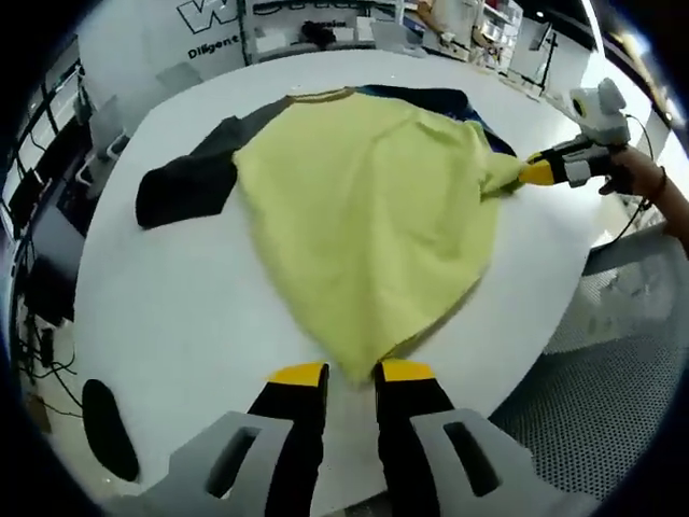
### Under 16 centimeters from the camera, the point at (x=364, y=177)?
no

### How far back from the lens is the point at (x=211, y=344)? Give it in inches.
5.3 inches

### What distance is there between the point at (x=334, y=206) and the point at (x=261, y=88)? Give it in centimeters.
47.1 centimeters

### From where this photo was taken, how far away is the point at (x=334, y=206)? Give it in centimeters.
19.0 centimeters

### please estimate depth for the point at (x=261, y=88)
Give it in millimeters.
409 millimeters

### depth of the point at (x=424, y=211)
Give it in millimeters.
190 millimeters

